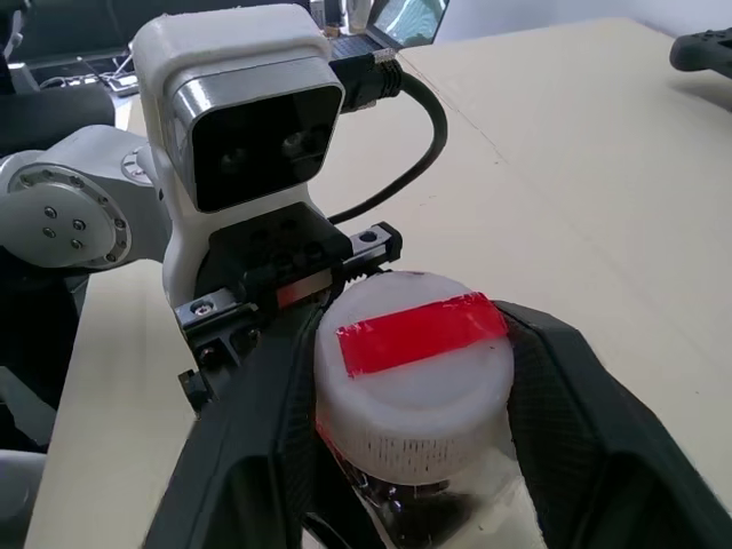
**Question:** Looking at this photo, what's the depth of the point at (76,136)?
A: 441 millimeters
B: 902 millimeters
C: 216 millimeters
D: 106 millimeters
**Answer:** C

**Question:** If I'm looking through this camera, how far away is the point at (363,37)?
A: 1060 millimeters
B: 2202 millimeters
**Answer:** A

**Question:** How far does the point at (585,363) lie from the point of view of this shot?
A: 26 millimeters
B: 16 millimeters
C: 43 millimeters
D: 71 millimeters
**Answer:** D

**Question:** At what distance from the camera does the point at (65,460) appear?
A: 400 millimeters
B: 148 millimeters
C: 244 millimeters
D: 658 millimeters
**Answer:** C

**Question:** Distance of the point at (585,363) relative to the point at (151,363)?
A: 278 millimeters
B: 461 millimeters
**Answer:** A

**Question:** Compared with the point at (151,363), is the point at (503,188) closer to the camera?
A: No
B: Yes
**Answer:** A

